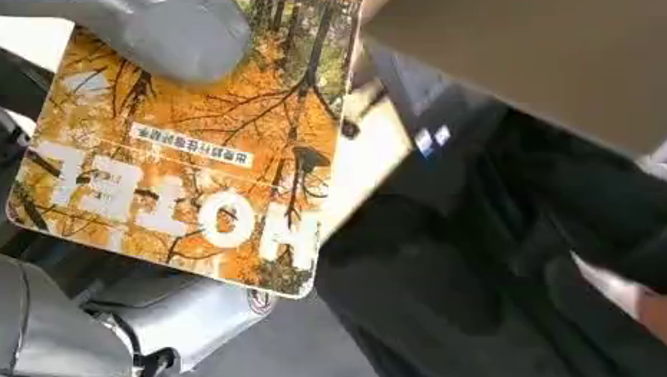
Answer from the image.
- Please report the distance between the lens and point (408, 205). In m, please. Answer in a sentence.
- The camera is separated from point (408, 205) by 0.769 m.
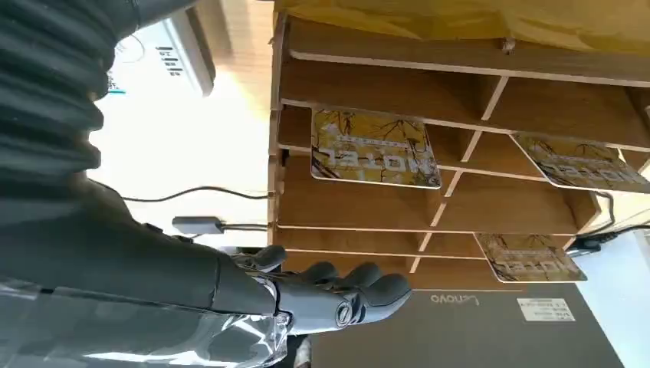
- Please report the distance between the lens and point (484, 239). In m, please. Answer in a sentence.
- The camera is separated from point (484, 239) by 0.208 m.
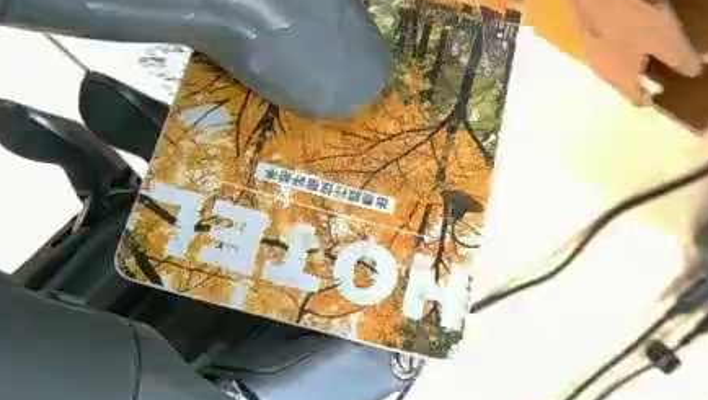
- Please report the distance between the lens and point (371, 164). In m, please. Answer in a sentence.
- The camera is separated from point (371, 164) by 0.114 m.
